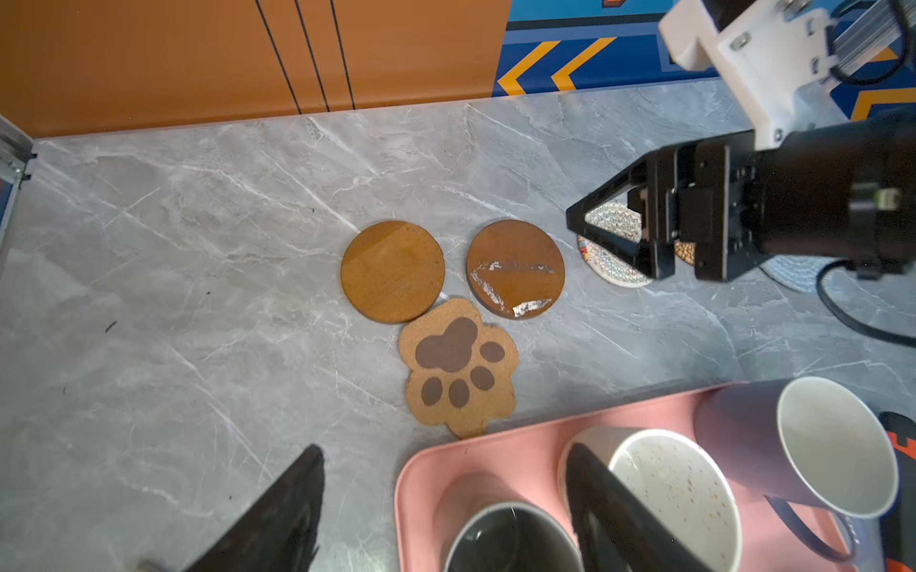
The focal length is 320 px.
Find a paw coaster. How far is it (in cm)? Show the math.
Location: (459, 356)
Edge pixels: (407, 401), (512, 340)
Span in pixels = sqrt((512 - 407)**2 + (401 - 340)**2) = 121 px
Real span ~ 11.7 cm
Depth = focal length * real span / span in pixels = 320 * 11.7 / 121 = 30.9 cm
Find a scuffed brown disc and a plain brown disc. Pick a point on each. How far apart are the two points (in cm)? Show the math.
Scuffed brown disc: at (516, 270), depth ~ 35.1 cm
Plain brown disc: at (392, 267), depth ~ 34.1 cm
Offset across the image ~ 13.4 cm
Depth offset = 35.1 - 34.1 = 1.0 cm
Total distance = sqrt(offset across the image**2 + depth offset**2) = sqrt(13.4**2 + 1.0**2) = 13.4 cm
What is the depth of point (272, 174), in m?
0.383
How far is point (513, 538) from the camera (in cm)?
26.5
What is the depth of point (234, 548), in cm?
6.0
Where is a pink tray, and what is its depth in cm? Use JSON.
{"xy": [520, 454], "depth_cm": 29.5}
